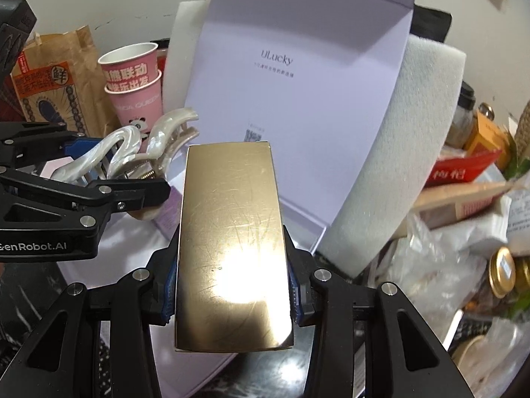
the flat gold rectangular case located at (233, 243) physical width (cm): 4.4
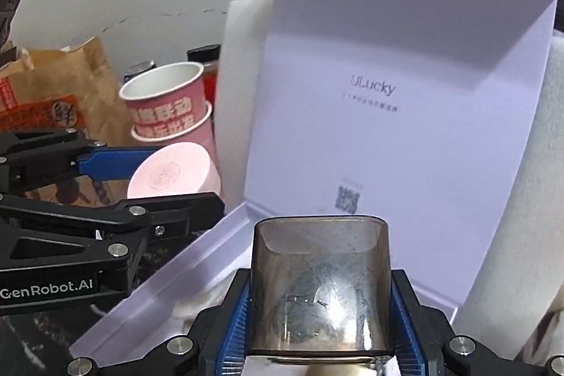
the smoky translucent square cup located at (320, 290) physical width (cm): 4.4
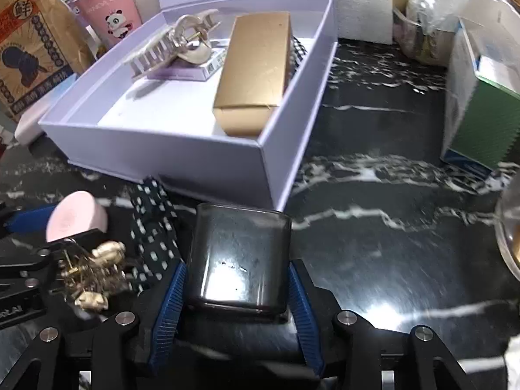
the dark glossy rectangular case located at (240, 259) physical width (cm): 4.2
